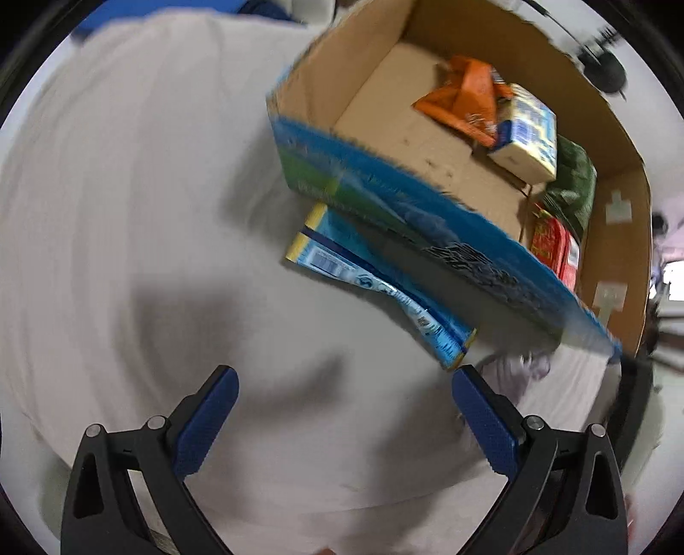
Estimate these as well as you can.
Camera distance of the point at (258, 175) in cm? around 16.5 cm
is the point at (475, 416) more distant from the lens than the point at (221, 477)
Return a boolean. false
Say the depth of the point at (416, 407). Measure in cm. around 17.9 cm
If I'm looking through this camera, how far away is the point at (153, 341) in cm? around 15.3 cm
